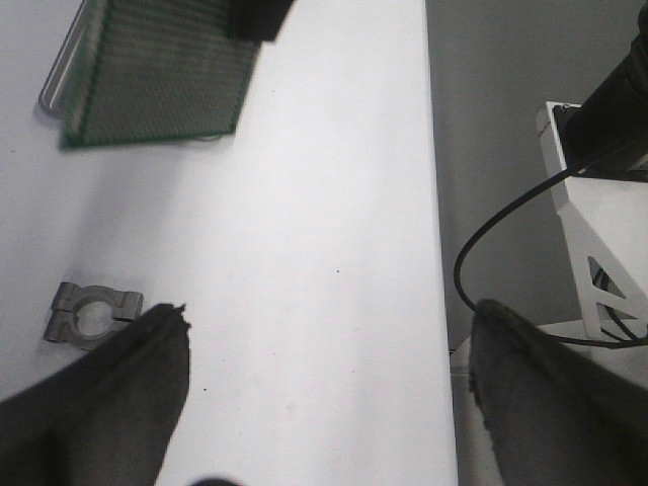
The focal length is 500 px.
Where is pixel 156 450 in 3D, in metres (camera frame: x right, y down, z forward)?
(-0.032, 0.044, 0.096)

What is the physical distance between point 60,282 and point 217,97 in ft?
0.726

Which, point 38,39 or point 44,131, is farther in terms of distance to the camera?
point 38,39

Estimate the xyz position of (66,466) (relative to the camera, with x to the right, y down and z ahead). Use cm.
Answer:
(-3.5, 3.3, 6.7)

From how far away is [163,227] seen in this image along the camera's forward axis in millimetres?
363

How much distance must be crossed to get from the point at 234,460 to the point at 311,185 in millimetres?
203

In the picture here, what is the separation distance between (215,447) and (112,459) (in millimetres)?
246

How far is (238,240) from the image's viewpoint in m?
0.367

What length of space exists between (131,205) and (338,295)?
0.166 m

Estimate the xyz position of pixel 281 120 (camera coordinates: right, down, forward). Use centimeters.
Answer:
(-3.7, -8.5, 42.5)

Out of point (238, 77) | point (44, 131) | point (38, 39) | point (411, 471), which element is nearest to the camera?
point (238, 77)

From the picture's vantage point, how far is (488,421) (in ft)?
0.345

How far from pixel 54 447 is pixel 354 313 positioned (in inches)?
11.77

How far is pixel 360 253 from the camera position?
14.90 inches

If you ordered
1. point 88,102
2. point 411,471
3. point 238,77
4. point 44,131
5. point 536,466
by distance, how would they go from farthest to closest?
point 44,131 > point 411,471 > point 238,77 > point 88,102 > point 536,466

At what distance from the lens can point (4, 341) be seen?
0.310 m

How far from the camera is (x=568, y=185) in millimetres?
438

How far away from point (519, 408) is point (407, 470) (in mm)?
255

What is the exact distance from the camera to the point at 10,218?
1.138 ft

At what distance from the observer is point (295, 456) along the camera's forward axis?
1.008ft

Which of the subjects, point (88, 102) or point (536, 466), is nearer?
point (536, 466)

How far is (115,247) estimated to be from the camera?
350 millimetres

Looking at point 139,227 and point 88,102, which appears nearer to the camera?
point 88,102
